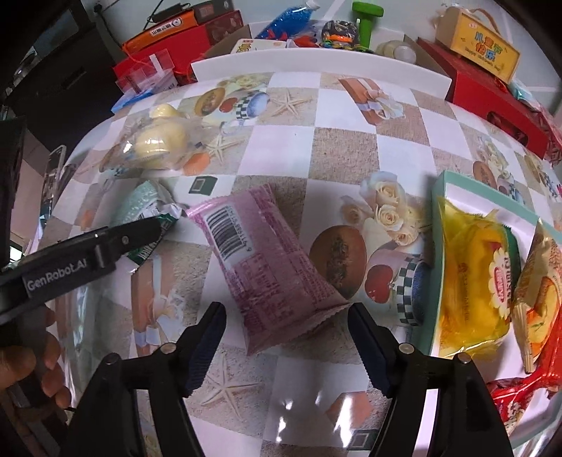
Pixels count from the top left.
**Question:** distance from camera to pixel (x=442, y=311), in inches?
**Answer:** 3.9

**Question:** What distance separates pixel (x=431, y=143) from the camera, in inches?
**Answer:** 6.6

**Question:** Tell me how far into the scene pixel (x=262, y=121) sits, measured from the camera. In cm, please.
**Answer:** 19.4

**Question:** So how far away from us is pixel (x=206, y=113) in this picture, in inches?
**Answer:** 8.2

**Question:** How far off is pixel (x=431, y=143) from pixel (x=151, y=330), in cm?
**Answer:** 31.1

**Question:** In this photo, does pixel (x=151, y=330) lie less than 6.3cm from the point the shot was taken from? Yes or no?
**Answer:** no

